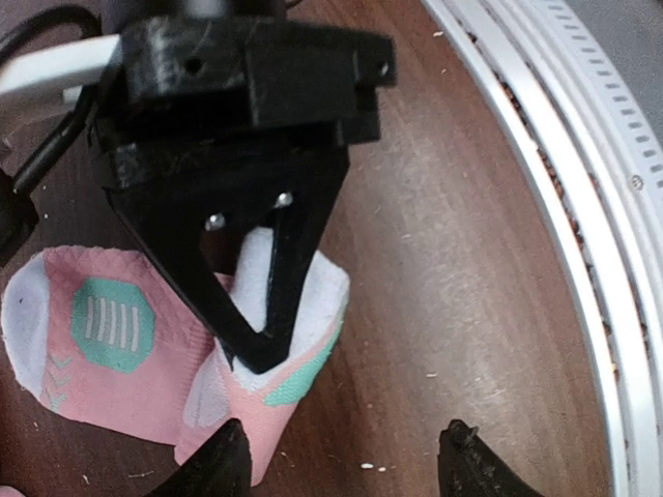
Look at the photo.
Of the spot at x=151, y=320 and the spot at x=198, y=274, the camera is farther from the spot at x=151, y=320.
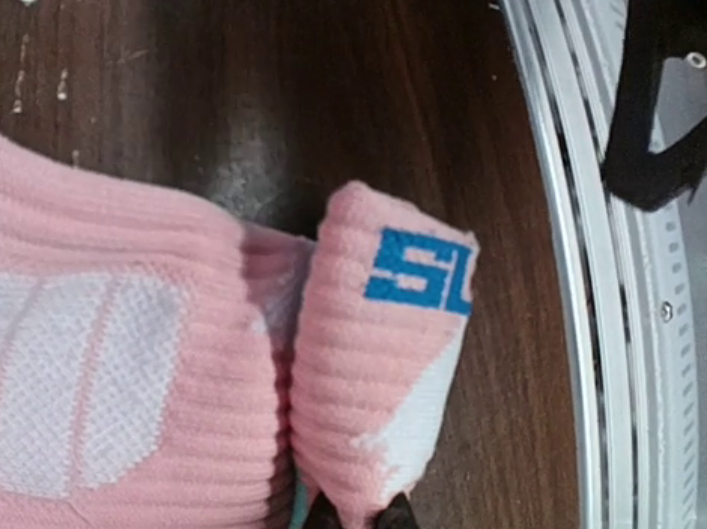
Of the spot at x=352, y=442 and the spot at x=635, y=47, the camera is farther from the spot at x=635, y=47.
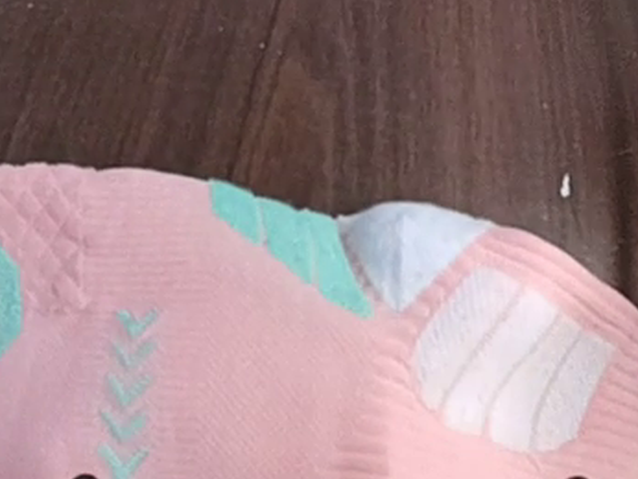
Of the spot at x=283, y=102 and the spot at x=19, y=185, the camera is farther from the spot at x=283, y=102.
